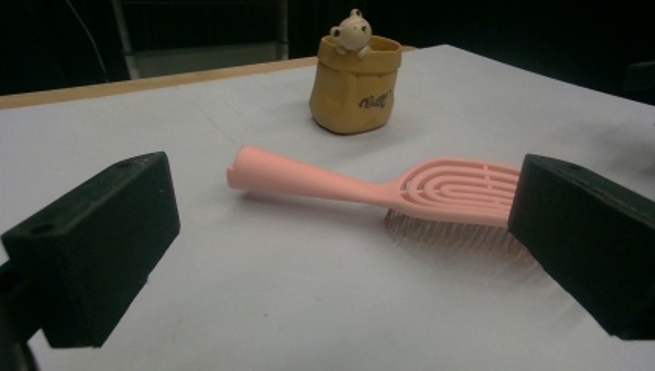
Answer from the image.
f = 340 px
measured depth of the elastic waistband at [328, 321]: not found
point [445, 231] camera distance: 211 mm
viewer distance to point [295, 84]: 428 mm
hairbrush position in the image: [402, 189]
